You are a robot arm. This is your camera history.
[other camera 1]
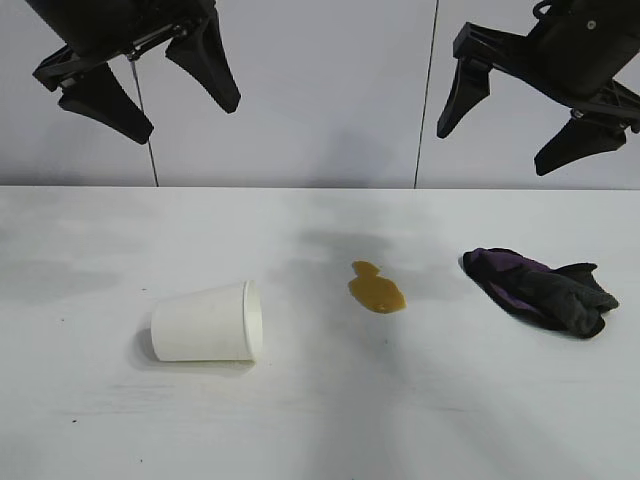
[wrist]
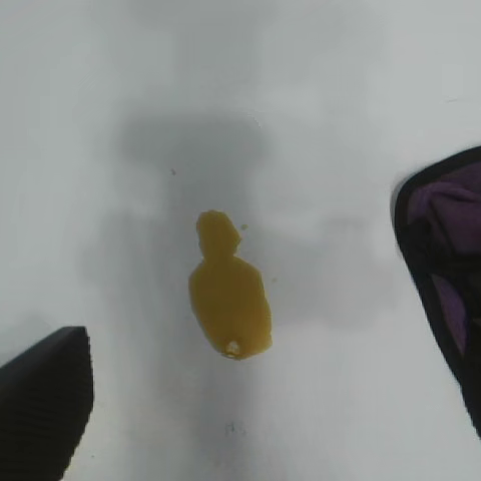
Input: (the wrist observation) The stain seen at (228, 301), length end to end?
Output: close to 8.8 centimeters
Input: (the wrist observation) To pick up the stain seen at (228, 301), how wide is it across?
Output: 4.5 centimeters, roughly.
